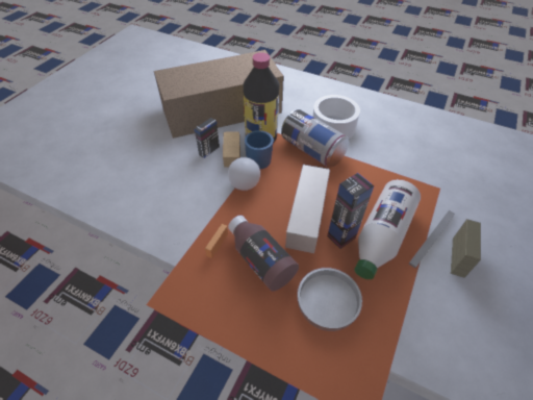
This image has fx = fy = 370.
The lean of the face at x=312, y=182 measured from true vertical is 90°.
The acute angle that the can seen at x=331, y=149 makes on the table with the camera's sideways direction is 44°.
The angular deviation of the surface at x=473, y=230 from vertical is 90°.
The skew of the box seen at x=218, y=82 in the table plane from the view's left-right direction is 21°.
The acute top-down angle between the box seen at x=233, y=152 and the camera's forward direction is 4°.
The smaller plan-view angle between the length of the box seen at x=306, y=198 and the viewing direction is 13°.
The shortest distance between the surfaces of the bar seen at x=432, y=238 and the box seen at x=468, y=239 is 2 centimeters.
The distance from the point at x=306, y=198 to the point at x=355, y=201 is 12 centimeters.
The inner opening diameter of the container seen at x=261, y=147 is 5 centimeters.
